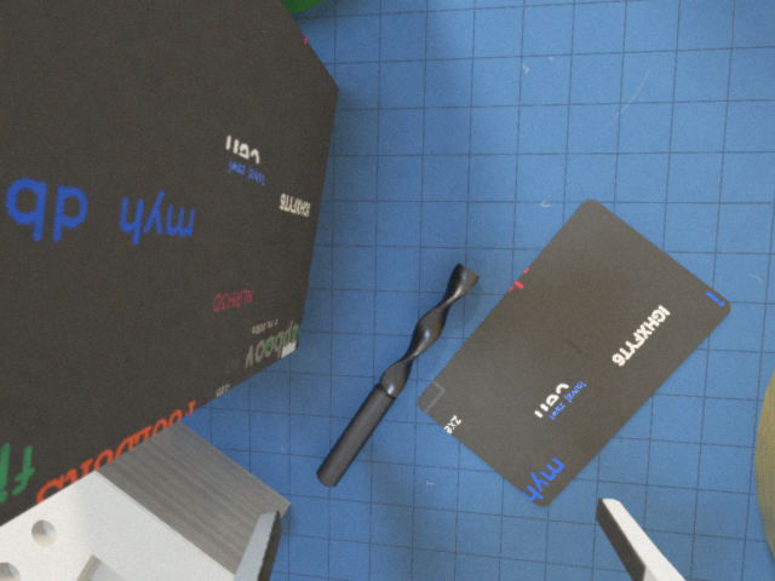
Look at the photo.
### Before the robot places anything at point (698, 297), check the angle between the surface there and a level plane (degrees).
Around 0 deg.

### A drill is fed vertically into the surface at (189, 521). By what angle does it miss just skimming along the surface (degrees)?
Around 0 deg.

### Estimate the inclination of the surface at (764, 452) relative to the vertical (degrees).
Around 11 deg.

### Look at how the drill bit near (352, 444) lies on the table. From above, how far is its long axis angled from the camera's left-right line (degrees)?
Around 57 deg.

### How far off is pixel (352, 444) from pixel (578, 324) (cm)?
Around 8 cm.

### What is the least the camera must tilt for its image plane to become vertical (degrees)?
Around 81 deg.

